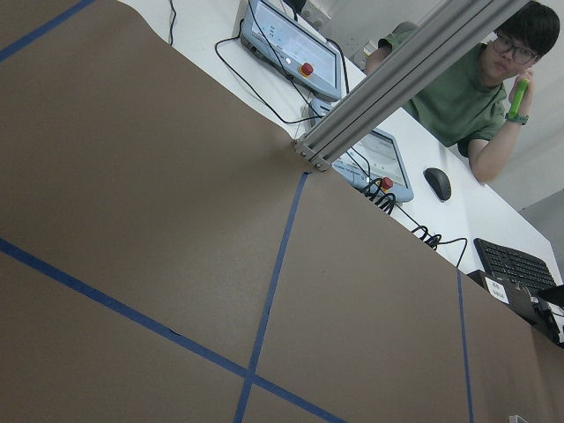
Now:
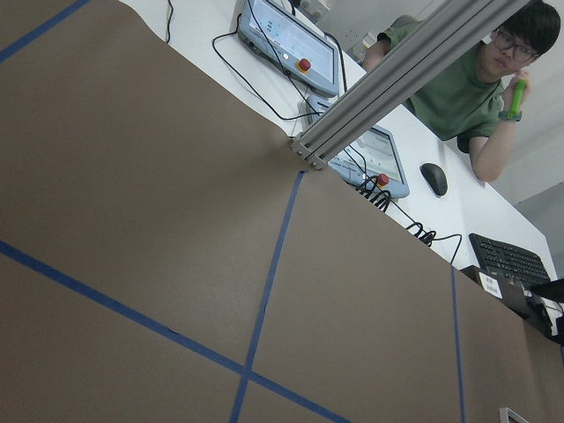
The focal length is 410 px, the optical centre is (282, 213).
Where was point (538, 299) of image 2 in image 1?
[544, 305]
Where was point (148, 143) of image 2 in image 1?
[150, 142]
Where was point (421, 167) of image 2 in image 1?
[425, 172]
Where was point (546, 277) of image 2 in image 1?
[552, 282]
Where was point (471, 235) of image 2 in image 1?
[476, 240]
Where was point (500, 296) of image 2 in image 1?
[506, 301]
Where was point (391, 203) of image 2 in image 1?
[396, 206]
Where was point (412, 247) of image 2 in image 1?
[418, 250]
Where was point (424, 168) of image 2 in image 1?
[427, 173]
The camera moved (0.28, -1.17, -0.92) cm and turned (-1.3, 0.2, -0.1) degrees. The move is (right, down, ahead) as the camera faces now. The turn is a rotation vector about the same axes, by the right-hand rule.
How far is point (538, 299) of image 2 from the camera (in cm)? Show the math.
Same point in image 1: (544, 305)
Lens distortion: small
Without the rotation = (544, 305) rotated by (1.3, -0.2, 0.1) degrees = (541, 296)
Parallax in x = 541 − 538 = 3 px, too small to triangulate
Estimated depth ≈ 114.4 cm
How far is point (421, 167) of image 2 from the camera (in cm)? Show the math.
Same point in image 1: (425, 172)
Lens distortion: small
Without the rotation = (425, 172) rotated by (1.3, -0.2, 0.1) degrees = (424, 163)
Parallax in y = 163 − 167 = -4 px, too small to triangulate
Estimated depth ≈ 122.1 cm
